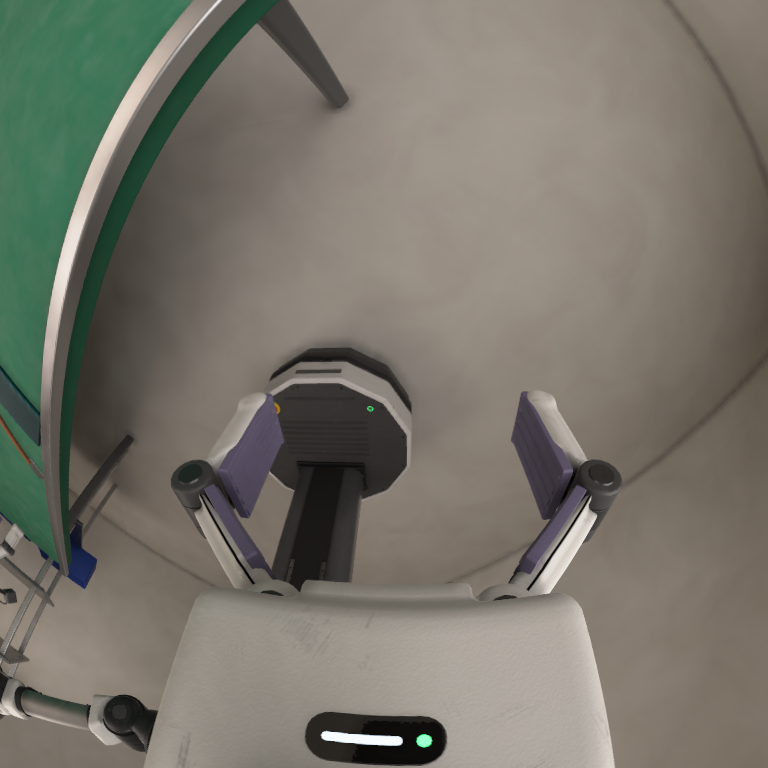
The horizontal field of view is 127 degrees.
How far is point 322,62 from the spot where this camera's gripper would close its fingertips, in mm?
735

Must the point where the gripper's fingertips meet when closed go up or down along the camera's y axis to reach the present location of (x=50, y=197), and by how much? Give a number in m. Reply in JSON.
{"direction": "up", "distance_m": 0.226}

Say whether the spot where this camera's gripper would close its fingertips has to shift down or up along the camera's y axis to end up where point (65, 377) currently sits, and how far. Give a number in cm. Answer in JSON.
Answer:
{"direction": "up", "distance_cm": 2.3}

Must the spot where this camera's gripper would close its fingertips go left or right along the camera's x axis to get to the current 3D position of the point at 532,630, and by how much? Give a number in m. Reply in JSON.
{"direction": "right", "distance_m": 0.019}

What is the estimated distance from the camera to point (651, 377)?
46.96 inches

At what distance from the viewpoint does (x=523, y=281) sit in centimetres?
104.0

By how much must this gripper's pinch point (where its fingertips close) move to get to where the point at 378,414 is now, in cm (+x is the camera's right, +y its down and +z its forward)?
(-2.1, 7.8, 89.1)

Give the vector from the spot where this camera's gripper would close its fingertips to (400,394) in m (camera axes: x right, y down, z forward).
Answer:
(0.051, 0.022, 1.024)

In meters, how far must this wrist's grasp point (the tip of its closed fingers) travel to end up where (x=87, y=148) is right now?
0.403

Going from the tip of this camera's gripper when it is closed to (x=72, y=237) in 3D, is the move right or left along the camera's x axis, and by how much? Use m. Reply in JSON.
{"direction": "left", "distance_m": 0.310}

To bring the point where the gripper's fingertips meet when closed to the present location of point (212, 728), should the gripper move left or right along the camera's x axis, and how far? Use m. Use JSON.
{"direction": "left", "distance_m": 0.029}

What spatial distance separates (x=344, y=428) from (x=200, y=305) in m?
0.700

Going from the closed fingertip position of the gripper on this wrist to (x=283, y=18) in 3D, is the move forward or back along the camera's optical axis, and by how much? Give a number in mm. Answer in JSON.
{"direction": "forward", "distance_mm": 133}

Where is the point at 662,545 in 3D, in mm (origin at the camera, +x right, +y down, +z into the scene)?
(1331, 772, 1147)

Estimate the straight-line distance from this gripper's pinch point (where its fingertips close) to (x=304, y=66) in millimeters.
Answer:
699

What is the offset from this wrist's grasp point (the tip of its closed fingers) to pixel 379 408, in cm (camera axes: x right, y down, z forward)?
(-1.8, 5.9, 88.0)

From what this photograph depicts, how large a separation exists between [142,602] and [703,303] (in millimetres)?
3914

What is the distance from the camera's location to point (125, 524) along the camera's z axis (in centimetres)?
205.7

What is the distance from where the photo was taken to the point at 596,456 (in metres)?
1.431

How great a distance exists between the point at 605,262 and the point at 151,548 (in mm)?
3473
